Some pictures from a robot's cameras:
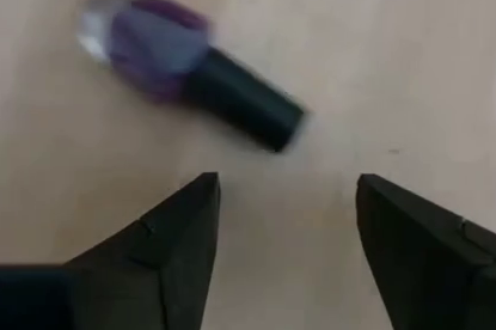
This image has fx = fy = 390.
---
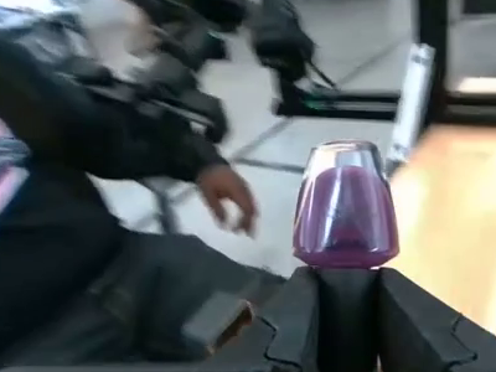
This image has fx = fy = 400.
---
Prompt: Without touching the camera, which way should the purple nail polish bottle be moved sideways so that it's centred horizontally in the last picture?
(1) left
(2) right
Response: (1) left

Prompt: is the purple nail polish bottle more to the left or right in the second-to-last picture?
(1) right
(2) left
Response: (2) left

